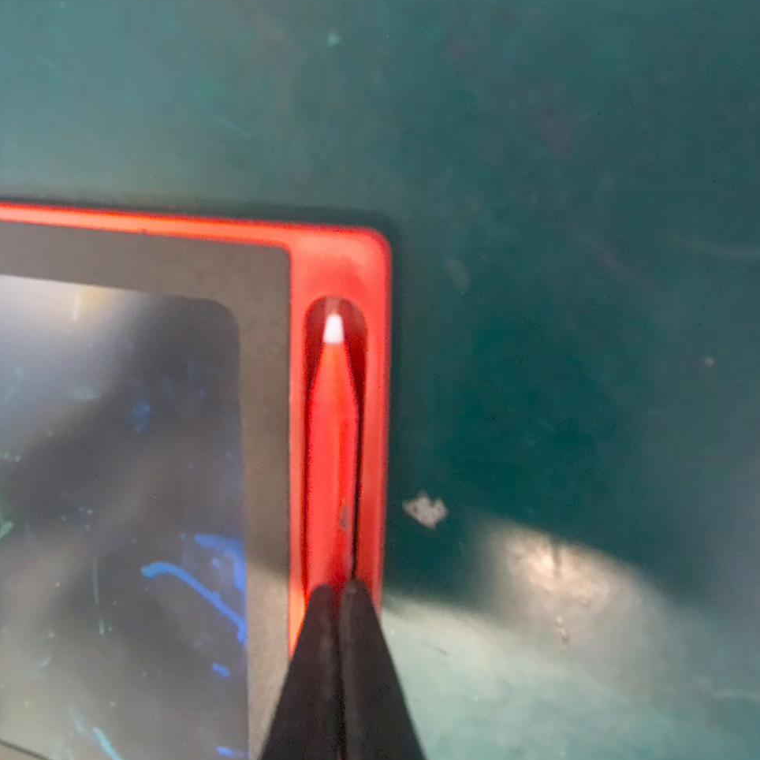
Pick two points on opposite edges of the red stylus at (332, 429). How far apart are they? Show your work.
Real span ≈ 4.6 cm
Edge pixels: (329, 583), (335, 313)
Span in pixels = √((335 − 329)² + (583 − 313)²) = 270 px
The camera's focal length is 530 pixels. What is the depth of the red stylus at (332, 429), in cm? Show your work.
Depth = focal length × real span ÷ span in pixels = 530 × 4.6 ÷ 270 = 9.0 cm
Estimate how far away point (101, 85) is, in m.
0.087
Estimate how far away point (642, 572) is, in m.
0.085
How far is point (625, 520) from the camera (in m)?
0.084
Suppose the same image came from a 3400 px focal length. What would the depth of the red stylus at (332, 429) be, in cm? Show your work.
Depth = focal length × real span ÷ span in pixels = 3400 × 4.6 ÷ 270 = 57.9 cm
